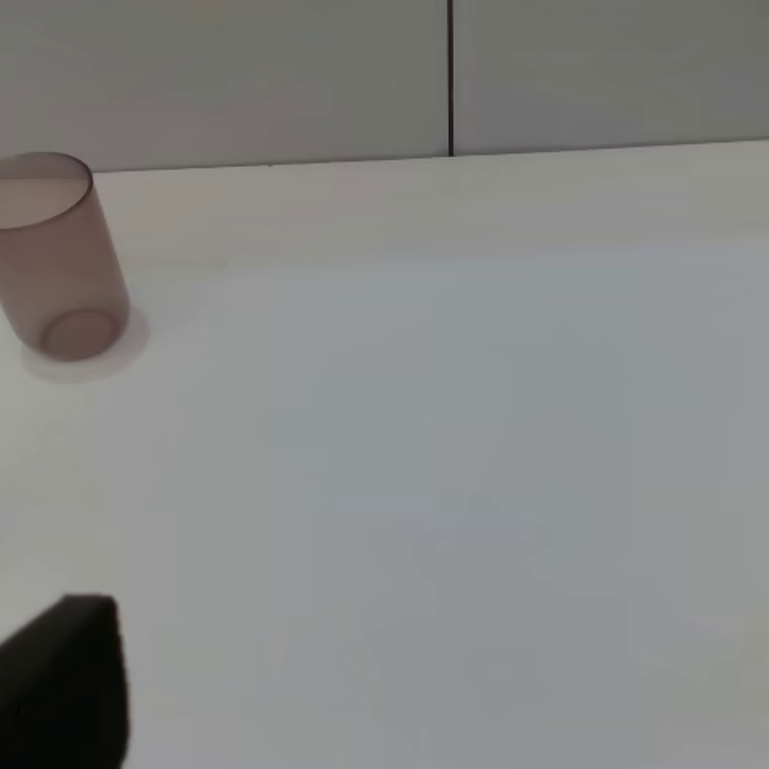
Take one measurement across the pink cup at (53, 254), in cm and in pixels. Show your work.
True size ≈ 11.6 cm
Edges: (5, 158), (102, 352)
Apparent size = √((102 - 5)² + (352 - 158)²) = 217 px
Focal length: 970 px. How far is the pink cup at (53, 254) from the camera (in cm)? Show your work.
Depth = focal length · true size / apparent size = 970 · 11.6 / 217 = 51.9 cm
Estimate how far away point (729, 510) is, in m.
0.467
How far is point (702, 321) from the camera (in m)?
0.562
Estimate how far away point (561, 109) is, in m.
0.682
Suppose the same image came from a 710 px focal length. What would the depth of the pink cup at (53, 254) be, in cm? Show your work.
Depth = focal length · true size / apparent size = 710 · 11.6 / 217 = 38.0 cm
